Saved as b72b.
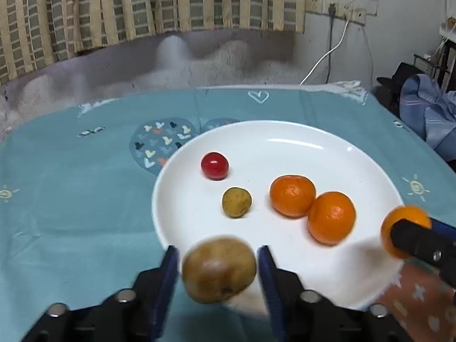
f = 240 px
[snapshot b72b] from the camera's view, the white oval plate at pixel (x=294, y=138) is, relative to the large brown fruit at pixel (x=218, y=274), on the right.
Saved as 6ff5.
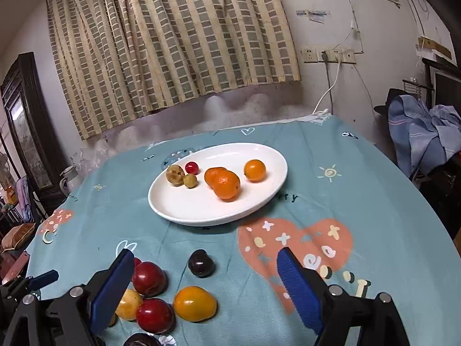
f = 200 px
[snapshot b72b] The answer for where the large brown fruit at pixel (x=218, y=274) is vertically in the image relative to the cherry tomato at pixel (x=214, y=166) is down.
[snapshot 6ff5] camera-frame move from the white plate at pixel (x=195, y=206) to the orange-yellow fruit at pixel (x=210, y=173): 2.4 cm right, 5.7 cm up and 1.0 cm forward
